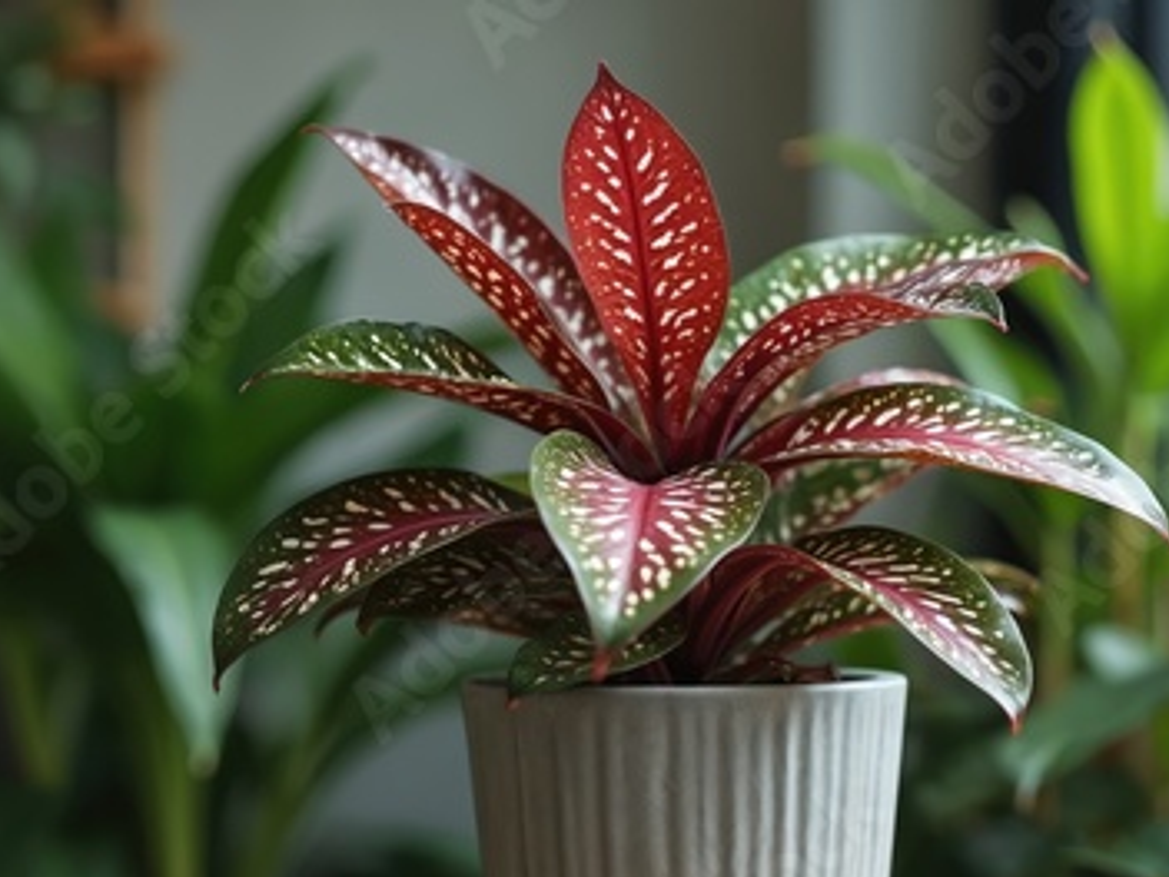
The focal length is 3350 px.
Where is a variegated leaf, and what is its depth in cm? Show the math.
Pixel: (958, 443)
Edges: (758, 433), (1147, 486)
Size in pixels = √((1147 - 758)² + (486 - 433)²) = 393 px
Physical size ≈ 12.2 cm
Depth = focal length × physical size / size in pixels = 3350 × 12.2 / 393 = 104.0 cm
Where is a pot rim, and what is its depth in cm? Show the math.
Pixel: (715, 685)
Edges: (466, 689), (904, 682)
Size in pixels = √((904 - 466)² + (689 - 682)²) = 438 px
Physical size ≈ 14.3 cm
Depth = focal length × physical size / size in pixels = 3350 × 14.3 / 438 = 109.4 cm
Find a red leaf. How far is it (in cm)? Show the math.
Pixel: (645, 247)
Edges: (606, 71), (679, 436)
Size in pixels = √((679 - 606)² + (436 - 71)²) = 372 px
Physical size ≈ 11.7 cm
Depth = focal length × physical size / size in pixels = 3350 × 11.7 / 372 = 105.4 cm
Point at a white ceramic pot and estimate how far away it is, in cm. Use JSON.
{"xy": [689, 865], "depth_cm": 103.9}
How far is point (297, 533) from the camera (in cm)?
105.2
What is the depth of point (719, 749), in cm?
104.0
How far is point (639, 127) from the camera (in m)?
1.041
